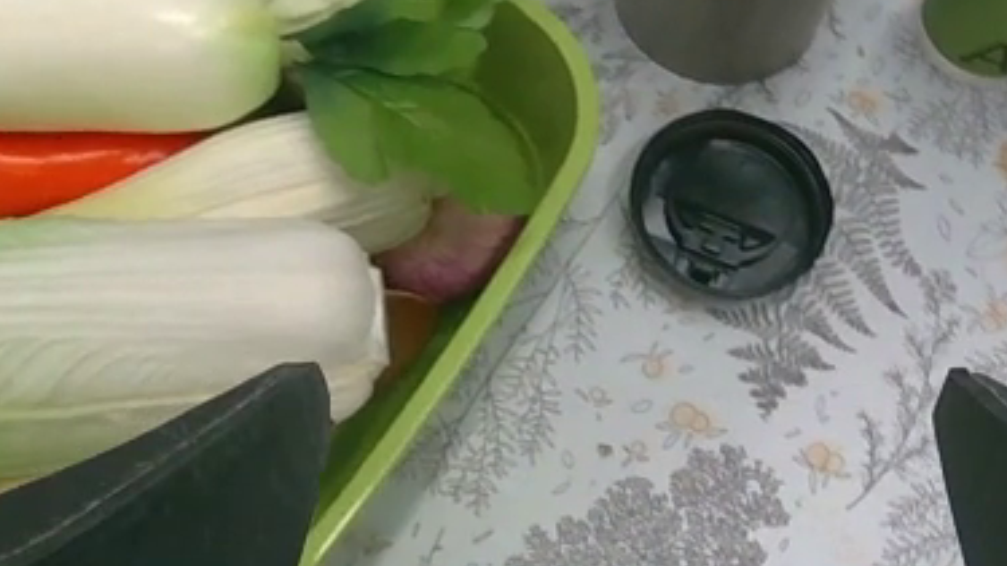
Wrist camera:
(1) If the black lid slid sideways at a constant speed, which way, left or right, would get it out of the photo sooner?
[A] left
[B] right
Solution: B
(2) Starting from the middle of the photo, should the arm slide right or left to touch the black lid?
[A] left
[B] right
Solution: B
